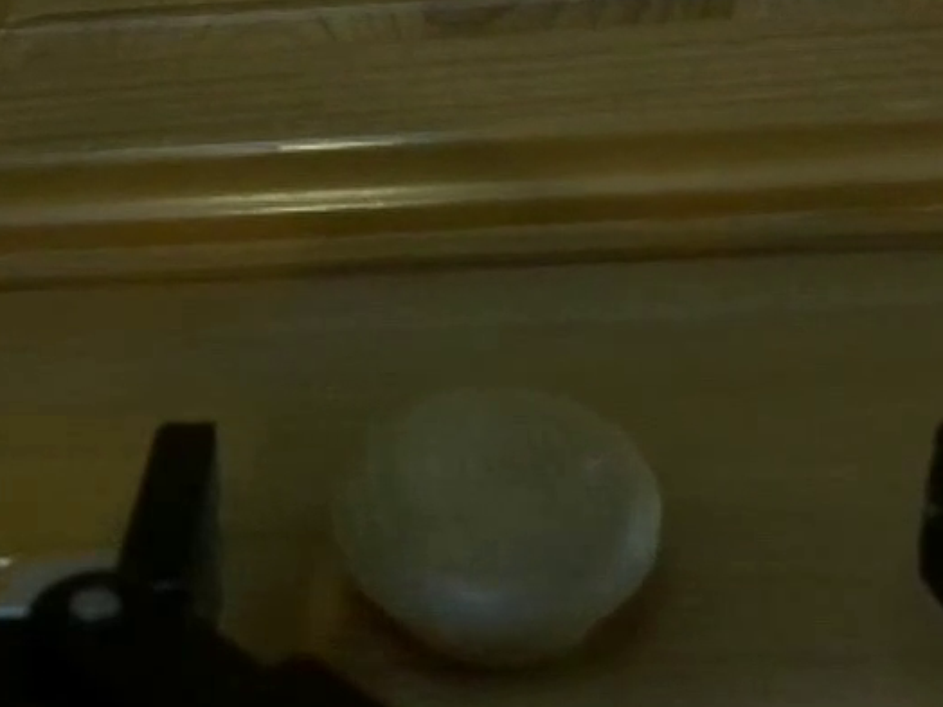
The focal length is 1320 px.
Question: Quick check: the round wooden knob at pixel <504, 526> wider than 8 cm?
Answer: nope

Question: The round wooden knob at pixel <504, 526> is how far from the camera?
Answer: about 17.6 cm

